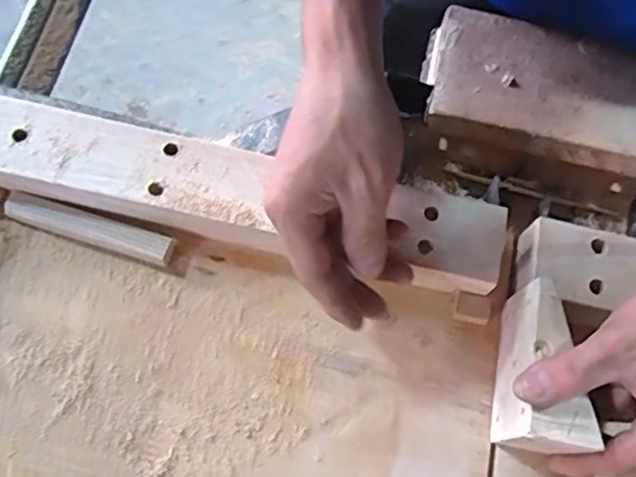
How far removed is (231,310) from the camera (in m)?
0.382

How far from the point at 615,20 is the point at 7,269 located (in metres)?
0.416

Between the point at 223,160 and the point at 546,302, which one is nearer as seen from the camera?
the point at 546,302

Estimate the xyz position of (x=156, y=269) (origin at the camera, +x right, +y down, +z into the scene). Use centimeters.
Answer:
(-10.1, 1.9, 38.8)

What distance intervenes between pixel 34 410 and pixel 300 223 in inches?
7.68

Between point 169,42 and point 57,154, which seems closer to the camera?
point 57,154

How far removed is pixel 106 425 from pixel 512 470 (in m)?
0.234

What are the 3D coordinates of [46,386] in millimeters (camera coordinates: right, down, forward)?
(-158, 86, 361)

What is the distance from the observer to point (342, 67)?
0.934 feet

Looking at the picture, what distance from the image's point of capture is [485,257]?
0.366m

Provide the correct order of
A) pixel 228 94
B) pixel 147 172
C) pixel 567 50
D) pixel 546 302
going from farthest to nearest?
pixel 228 94, pixel 567 50, pixel 147 172, pixel 546 302

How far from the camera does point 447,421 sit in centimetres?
36.7

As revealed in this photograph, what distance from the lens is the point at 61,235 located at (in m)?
0.393

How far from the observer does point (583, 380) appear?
0.988 feet

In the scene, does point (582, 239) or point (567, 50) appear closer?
point (582, 239)

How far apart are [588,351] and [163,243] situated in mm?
247

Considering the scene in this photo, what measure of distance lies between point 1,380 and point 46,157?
133 millimetres

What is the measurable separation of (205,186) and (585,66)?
0.269m

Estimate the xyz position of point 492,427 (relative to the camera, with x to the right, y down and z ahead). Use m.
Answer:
(0.101, 0.109, 0.360)

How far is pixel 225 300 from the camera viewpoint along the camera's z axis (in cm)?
38.4

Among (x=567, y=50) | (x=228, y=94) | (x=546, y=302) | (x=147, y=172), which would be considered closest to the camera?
(x=546, y=302)

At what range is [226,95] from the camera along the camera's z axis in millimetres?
1290

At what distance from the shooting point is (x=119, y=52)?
4.305 ft
